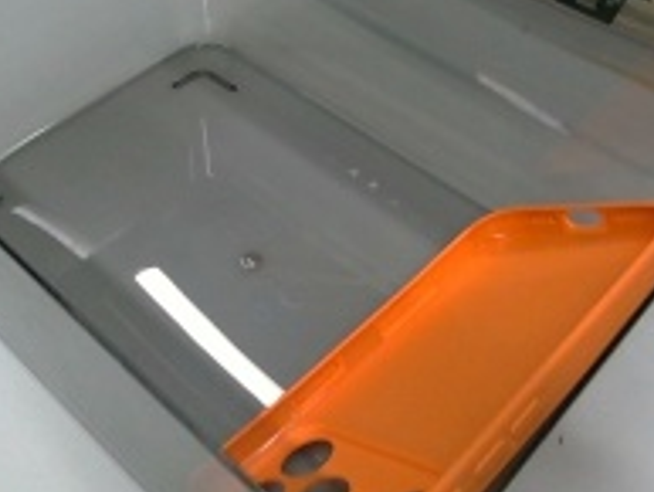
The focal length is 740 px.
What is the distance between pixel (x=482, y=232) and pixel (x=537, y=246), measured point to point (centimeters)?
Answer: 2.0 centimeters
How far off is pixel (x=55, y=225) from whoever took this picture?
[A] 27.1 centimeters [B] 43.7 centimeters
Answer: A
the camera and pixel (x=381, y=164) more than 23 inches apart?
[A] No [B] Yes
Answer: A
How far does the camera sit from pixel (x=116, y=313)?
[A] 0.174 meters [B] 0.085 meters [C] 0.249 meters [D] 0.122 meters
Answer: C
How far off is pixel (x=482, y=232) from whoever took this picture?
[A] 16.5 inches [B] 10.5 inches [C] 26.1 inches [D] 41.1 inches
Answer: B
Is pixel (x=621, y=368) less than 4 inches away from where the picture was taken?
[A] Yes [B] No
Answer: B
